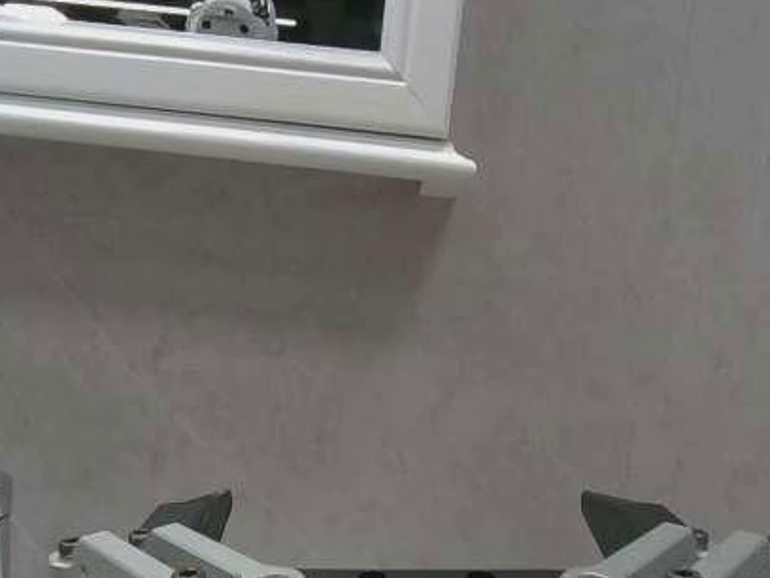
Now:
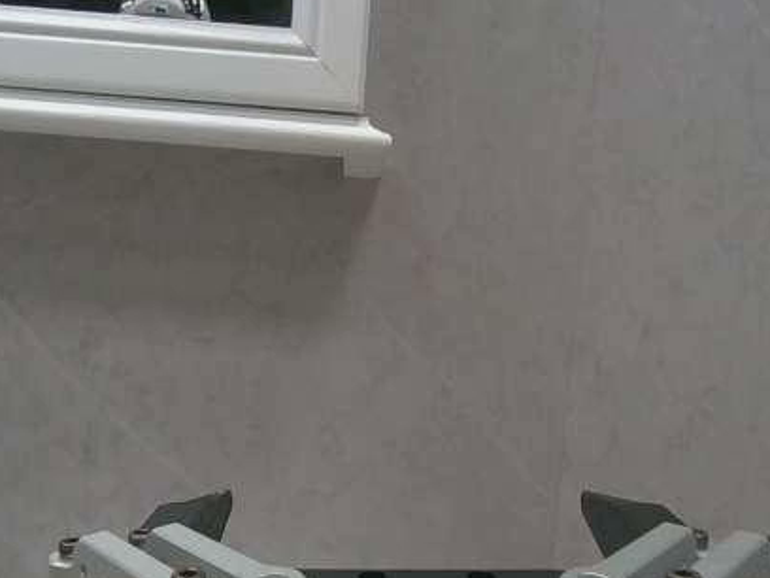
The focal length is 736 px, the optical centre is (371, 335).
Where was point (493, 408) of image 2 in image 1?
[558, 432]
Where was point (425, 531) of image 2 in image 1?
[484, 551]
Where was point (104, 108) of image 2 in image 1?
[193, 127]
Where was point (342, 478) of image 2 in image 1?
[404, 495]
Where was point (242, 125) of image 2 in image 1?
[327, 148]
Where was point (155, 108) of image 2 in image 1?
[242, 128]
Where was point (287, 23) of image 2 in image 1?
[376, 47]
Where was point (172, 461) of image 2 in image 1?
[238, 470]
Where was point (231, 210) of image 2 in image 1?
[305, 225]
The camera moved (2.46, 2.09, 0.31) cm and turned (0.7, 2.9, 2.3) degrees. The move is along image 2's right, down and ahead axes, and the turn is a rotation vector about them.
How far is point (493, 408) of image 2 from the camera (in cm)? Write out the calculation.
Match in image 1: (558, 432)
Lens distortion: small
With the camera's turn undone = (558, 432) rotated by (-0.7, -2.9, -2.3) degrees = (523, 433)
Disparity in x = 523 - 493 = 30 px
Pixels from centre = 523 - 371 = 152 px
Depth = (focal length · move right - pixels from centre · move ahead) / disparity = (736 · 2.46 - 152 · 0.31) / 30 = (1810.56 - 47.12) / 30 = 1763.44 / 30 = 58.8 cm
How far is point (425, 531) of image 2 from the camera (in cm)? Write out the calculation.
Match in image 1: (484, 551)
Lens distortion: small
With the camera's turn undone = (484, 551) rotated by (-0.7, -2.9, -2.3) degrees = (455, 555)
Disparity in x = 455 - 425 = 30 px
Pixels from centre = 455 - 371 = 84 px
Depth = (focal length · move right - pixels from centre · move ahead) / disparity = (736 · 2.46 - 84 · 0.31) / 30 = (1810.56 - 26.04) / 30 = 1784.52 / 30 = 59.5 cm
